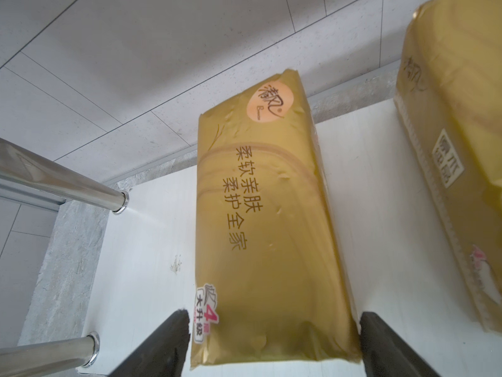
1. What is the Euclidean distance from the gripper fingertips to the shiny metal leg located at [42, 359] in m? A rough figure will do.
It measures 0.25m.
